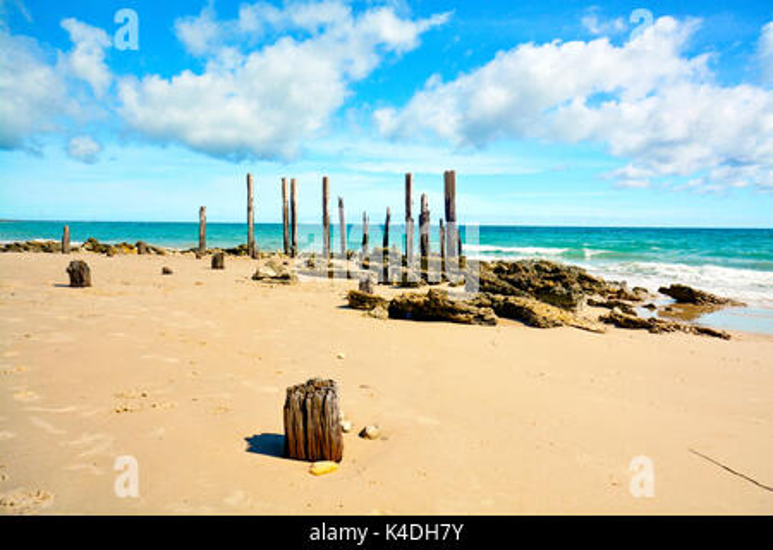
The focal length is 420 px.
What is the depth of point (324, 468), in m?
3.127
